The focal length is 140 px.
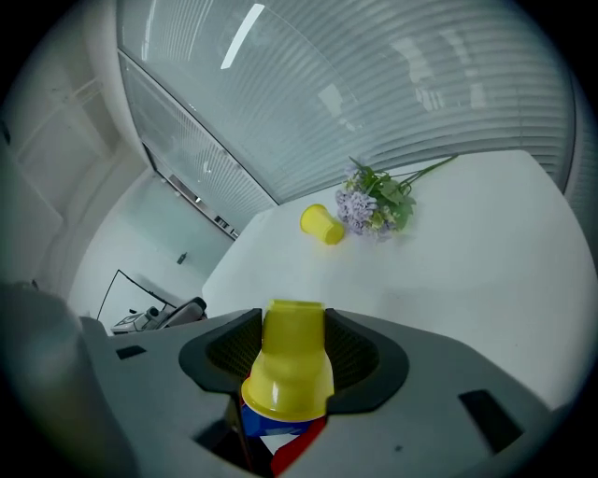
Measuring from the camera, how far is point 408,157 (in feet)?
0.888

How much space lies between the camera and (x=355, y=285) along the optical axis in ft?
0.652

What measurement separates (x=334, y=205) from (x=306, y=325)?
1.123 ft

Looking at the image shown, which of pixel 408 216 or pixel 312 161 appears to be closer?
pixel 408 216

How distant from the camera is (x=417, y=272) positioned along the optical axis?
148mm

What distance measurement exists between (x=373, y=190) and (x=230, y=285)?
534mm

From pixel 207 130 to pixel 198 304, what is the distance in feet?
2.403

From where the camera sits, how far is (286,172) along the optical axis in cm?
53.2

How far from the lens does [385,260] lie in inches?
7.45

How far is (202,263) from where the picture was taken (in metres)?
2.068

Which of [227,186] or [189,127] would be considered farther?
[227,186]

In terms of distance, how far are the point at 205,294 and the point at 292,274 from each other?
593mm

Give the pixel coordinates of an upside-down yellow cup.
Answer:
(295, 372)

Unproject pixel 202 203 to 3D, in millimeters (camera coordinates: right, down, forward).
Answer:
(-1600, -619, 2089)

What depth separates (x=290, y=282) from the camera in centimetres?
29.6

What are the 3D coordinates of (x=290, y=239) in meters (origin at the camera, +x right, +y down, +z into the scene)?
(-0.021, 0.000, 0.417)

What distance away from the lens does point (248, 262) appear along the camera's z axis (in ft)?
1.676

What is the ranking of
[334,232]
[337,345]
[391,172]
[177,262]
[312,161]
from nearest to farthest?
1. [337,345]
2. [334,232]
3. [391,172]
4. [312,161]
5. [177,262]
